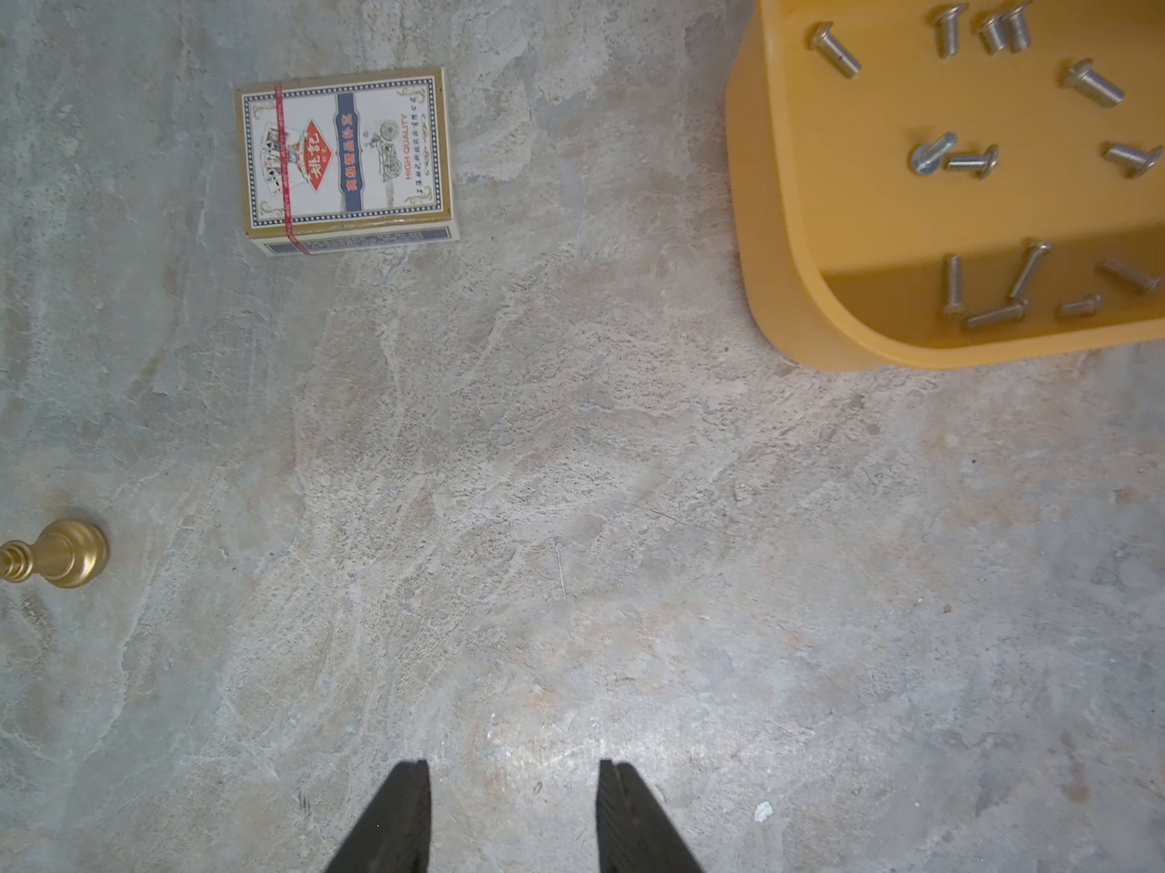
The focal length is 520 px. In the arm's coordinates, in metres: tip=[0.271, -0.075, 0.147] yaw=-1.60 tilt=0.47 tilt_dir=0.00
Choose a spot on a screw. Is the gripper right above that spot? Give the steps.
Screw: at (1080, 79)
Where the gripper would land: (523, 607)
Gap right in the image: about 0.230 m
Gap up in the image: about 0.206 m
Image right, in the arm's axes = (cos(yaw), sin(yaw)) = (cos(-1.60), sin(-1.60)) = (-0.029, -1.000)
Image up, in the arm's axes = (-sin(yaw), cos(yaw)) = (1.000, -0.029)
Move = gap right * image right + gap up * image up = 0.230 * (-0.029, -1.000) + 0.206 * (1.000, -0.029) = (0.199, -0.236) m
Goal = tip + move = (0.271, -0.075) + (0.199, -0.236) = (0.470, -0.311) m
Length of the move = sqrt(0.199^2 + (-0.236)^2) = 0.309 m
Lined up (within 0.02 m)? 0.309 >= 0.02, so no
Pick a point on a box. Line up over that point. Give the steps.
Box: at (363, 159)
Where the gripper would land: (523, 607)
Gap right in the image: about -0.064 m
Gap up in the image: about 0.176 m
Image right, in the arm's axes = (cos(yaw), sin(yaw)) = (cos(-1.60), sin(-1.60)) = (-0.029, -1.000)
Image up, in the arm's axes = (-sin(yaw), cos(yaw)) = (1.000, -0.029)
Move = gap right * image right + gap up * image up = -0.064 * (-0.029, -1.000) + 0.176 * (1.000, -0.029) = (0.178, 0.059) m
Goal = tip + move = (0.271, -0.075) + (0.178, 0.059) = (0.449, -0.016) m
Length of the move = sqrt(0.178^2 + 0.059^2) = 0.188 m
Lined up before moving (within 0.02 m)? 0.188 >= 0.02, so no
